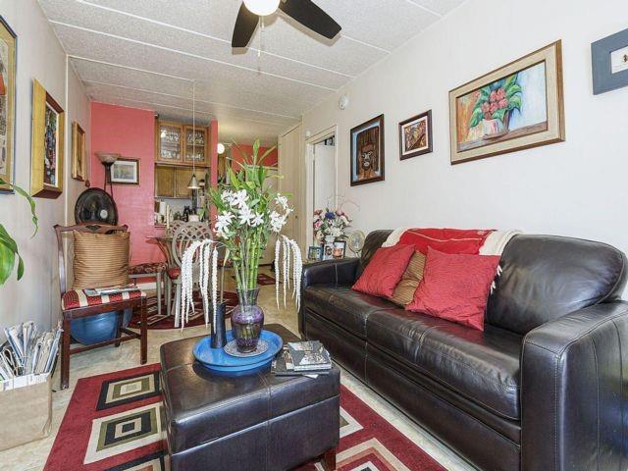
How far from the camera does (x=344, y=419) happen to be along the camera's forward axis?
1.62 m

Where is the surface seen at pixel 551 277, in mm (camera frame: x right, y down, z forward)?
(1155, 202, 1505)

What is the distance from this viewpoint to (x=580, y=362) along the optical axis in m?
0.99

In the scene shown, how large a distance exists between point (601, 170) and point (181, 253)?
3245 mm

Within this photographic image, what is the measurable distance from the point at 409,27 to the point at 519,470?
2977 mm

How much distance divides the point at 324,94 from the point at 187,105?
196 cm

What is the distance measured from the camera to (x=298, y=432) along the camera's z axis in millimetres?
1176

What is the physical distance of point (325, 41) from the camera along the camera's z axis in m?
2.81

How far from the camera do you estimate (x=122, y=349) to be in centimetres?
250

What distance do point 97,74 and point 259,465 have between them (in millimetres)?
4207

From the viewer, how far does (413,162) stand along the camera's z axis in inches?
110

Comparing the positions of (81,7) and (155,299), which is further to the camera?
(155,299)

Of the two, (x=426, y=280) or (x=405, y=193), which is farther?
(x=405, y=193)

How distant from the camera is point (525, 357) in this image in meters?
1.05

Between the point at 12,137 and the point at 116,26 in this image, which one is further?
the point at 116,26

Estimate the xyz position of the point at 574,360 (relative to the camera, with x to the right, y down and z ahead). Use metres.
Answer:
(0.82, 0.39, 0.97)

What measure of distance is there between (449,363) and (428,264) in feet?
2.43

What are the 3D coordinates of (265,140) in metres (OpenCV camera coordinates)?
(-0.98, -1.91, 6.27)

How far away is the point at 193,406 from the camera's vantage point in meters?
1.01

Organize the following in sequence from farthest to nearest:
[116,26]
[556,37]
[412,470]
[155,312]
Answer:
[155,312] > [116,26] > [556,37] > [412,470]

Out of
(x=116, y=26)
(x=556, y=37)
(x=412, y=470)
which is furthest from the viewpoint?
(x=116, y=26)

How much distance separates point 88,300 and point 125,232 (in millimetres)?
1115

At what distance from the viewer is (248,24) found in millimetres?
2078
